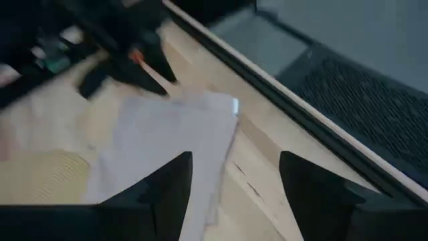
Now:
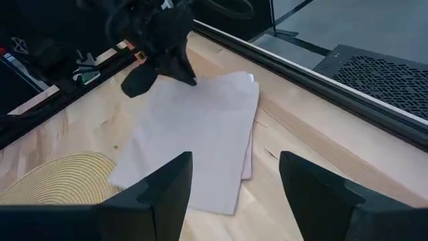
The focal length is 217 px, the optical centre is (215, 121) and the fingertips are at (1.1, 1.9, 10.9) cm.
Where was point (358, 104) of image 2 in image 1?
[319, 131]
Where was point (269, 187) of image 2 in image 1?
[242, 205]
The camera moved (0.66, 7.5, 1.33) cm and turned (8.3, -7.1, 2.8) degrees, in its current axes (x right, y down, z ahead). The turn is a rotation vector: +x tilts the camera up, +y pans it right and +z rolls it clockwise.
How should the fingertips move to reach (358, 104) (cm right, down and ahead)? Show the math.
In image 1: (319, 131)
Lens distortion: small
Without the rotation = (319, 131) rotated by (-8.3, 7.1, -2.8) degrees = (358, 159)
Shift in y = 159 - 104 = 55 px
Pixels from centre = 159 - 121 = 38 px
Depth = (focal length × move down - pixels from centre × move ahead) / shift = (217 × 7.5 - 38 × 1.33) / 55 = (1627.5 - 50.54) / 55 = 1576.96 / 55 = 28.7 cm
Right of the camera ≈ 19.2 cm
Down from the camera ≈ -2.3 cm
Offset = (right, down, depth) - fingertips = (19.2, -2.3, 28.7) - (1.1, 1.9, 10.9) = (18.1, -4.2, 17.8) cm
Between the fingers? no
